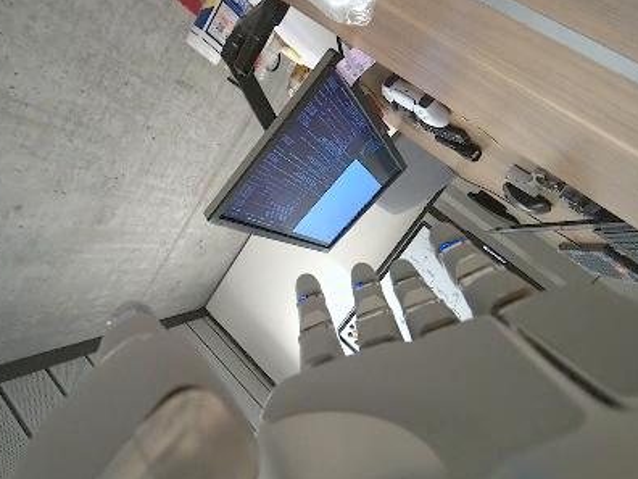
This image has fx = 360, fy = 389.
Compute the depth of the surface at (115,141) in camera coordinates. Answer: 1.21 meters
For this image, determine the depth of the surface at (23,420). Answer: 1.22 meters
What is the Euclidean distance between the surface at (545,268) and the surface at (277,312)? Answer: 1.57 meters
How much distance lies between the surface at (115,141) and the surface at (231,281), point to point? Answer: 1.52 meters
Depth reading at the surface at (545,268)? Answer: 1.93 meters
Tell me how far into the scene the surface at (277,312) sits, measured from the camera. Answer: 2.48 meters
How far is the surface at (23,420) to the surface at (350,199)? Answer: 1.41 meters
